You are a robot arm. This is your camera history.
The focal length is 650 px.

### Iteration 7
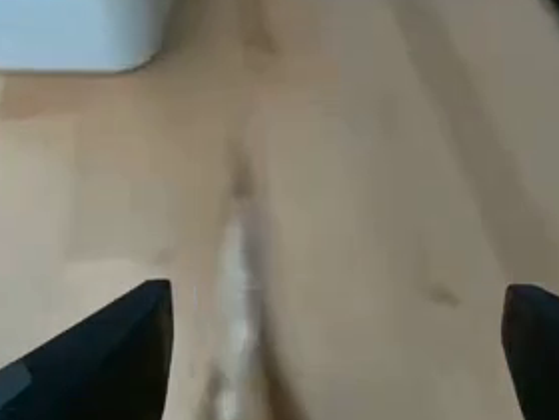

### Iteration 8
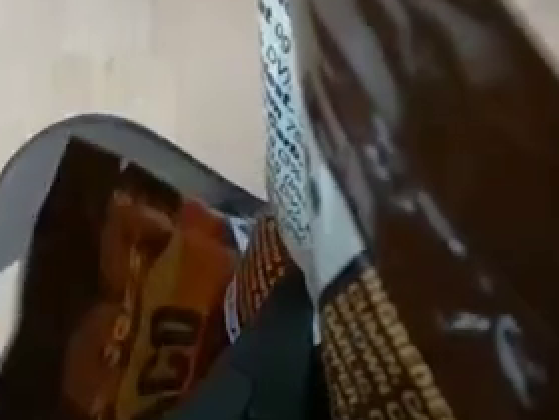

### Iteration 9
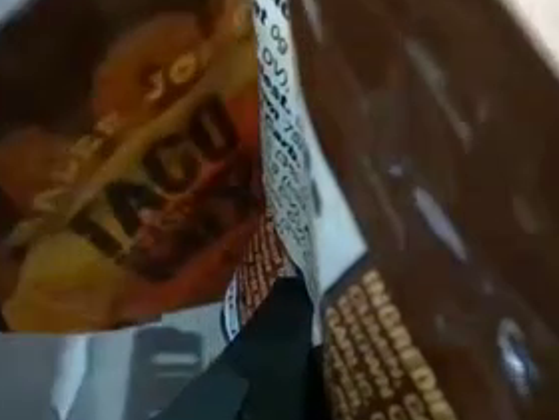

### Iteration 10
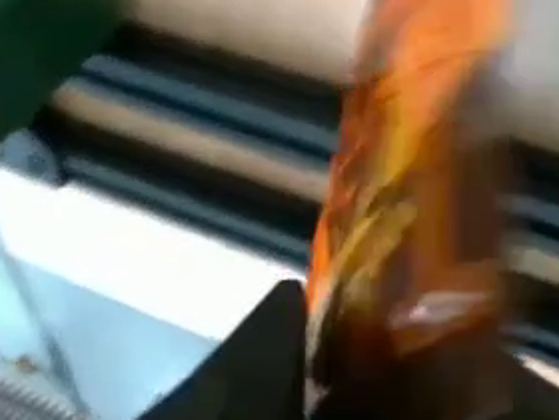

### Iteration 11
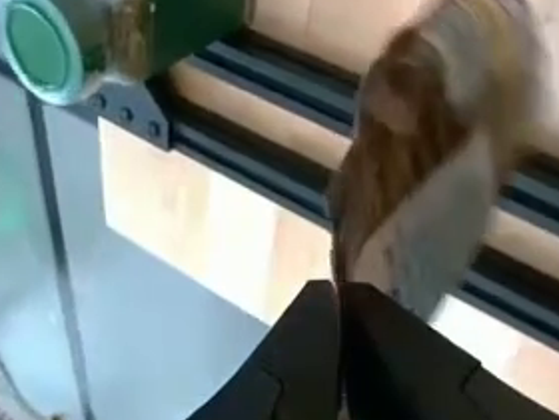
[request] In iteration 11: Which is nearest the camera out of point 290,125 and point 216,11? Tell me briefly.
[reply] Point 216,11 sits closer.
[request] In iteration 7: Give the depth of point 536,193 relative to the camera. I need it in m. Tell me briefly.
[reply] It's 0.302 m away.
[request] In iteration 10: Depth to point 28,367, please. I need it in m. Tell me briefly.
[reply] About 3.510 m.
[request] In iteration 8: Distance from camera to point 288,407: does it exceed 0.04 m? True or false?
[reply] true
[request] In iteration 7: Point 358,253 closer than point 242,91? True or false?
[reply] true
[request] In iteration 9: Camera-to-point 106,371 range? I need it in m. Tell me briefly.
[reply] Maybe 0.183 m.
